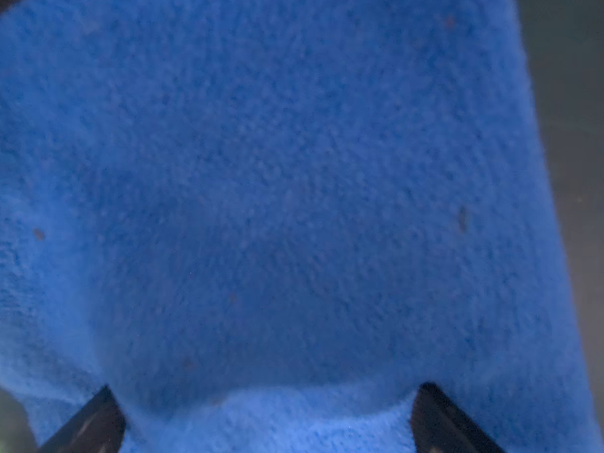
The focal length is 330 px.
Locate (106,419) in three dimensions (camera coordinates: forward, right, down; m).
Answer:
(0.078, -0.049, 0.045)

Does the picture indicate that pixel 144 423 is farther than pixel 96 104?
Yes

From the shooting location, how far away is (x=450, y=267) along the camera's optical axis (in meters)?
0.084

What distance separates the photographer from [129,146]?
2.49 inches

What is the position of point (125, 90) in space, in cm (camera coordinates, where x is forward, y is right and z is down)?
(6.0, -3.5, -2.5)

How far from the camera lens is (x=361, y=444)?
10.1 centimetres

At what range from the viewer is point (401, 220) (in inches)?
3.05

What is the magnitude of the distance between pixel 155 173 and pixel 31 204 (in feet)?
0.099

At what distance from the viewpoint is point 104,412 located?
77mm

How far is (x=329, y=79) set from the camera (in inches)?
2.56

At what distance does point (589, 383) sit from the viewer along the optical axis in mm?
111

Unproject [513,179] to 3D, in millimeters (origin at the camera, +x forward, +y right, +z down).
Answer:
(81, 46, -10)

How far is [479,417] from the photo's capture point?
0.101 metres

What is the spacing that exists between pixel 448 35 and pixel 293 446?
0.103m

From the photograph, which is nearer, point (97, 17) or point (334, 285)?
point (97, 17)

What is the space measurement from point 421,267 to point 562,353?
50mm

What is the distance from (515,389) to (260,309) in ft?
0.242

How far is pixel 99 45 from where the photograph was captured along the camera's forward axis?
0.190 ft

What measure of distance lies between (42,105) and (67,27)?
0.049ft

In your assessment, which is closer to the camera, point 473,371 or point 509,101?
point 509,101
